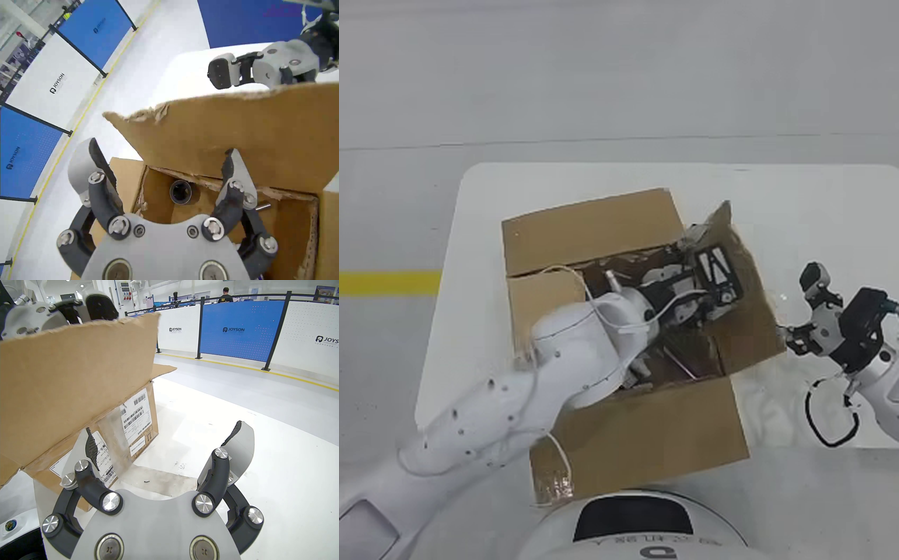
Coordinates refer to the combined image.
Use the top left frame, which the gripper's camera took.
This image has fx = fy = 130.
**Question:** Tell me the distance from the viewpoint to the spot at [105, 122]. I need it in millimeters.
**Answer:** The camera is 1941 mm from the spot at [105, 122].

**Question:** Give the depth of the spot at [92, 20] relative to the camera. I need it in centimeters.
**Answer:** Approximately 224.9 cm.

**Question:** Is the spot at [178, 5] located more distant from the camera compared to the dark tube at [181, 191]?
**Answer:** Yes

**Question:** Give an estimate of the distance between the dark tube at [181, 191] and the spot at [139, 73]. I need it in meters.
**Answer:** Best guess: 2.150 m.

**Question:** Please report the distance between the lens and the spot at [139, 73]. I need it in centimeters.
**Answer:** About 201.1 cm from the camera.

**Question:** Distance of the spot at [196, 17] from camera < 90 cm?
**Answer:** No

